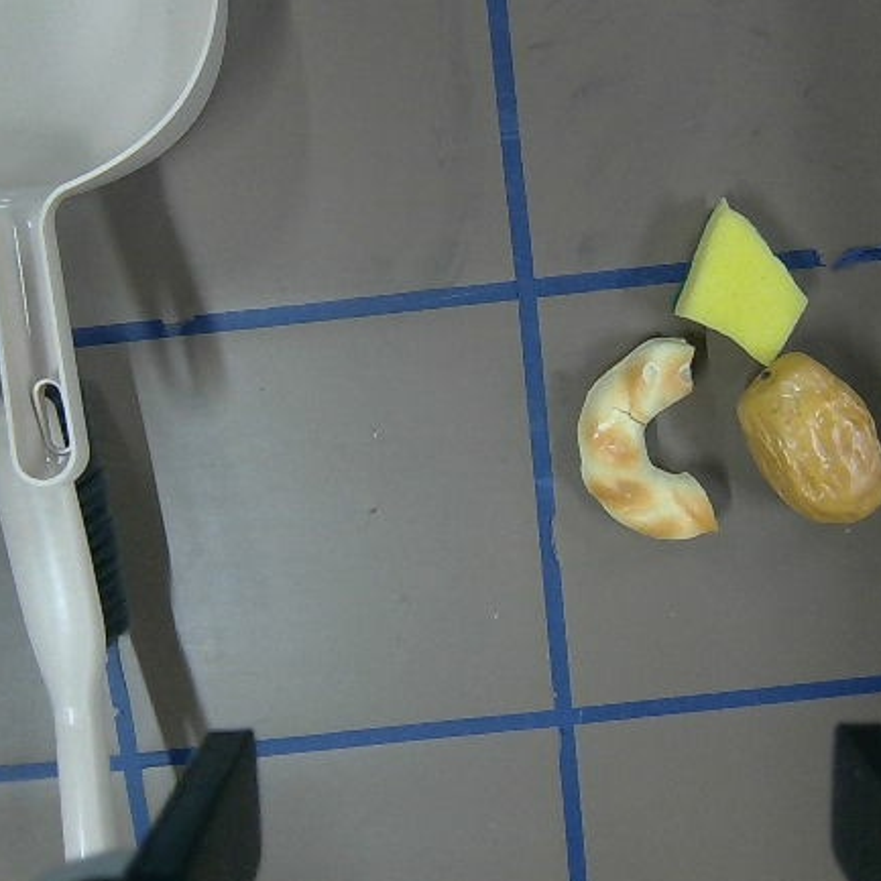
Prompt: Say the gripper slides left. Does it end up farther from the dustpan handle near (27, 289)? Format: JSON
Response: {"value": false}

Prompt: with the brush handle near (41, 517) as reference, is the dustpan handle near (27, 289) up or down in the image
Format: JSON
Response: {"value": "up"}

Prompt: Is the claw currently positioned left of the brush handle near (41, 517)? Format: JSON
Response: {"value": false}

